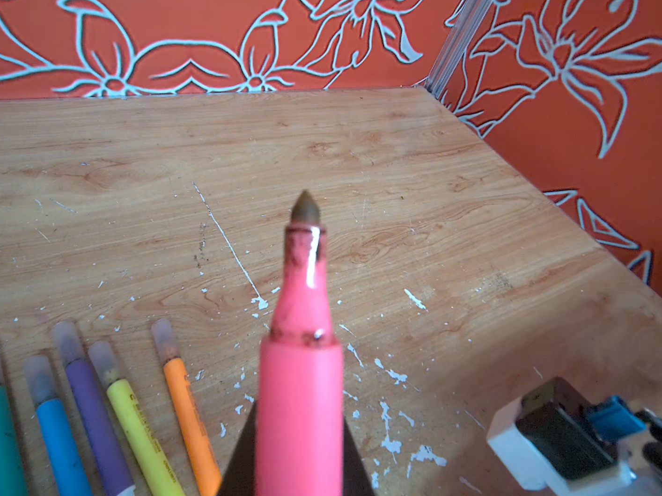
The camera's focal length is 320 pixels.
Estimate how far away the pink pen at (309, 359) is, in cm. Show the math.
Actual size: about 1.4 cm
Endpoints: (260, 358), (342, 360)
Size in the image = sqrt((342 - 260)^2 + (360 - 358)^2) = 82 px
Depth = focal length * actual size / size in the image = 320 * 1.4 / 82 = 5.5 cm
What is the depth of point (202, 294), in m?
0.307
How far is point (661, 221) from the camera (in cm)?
49.1
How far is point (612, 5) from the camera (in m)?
0.492
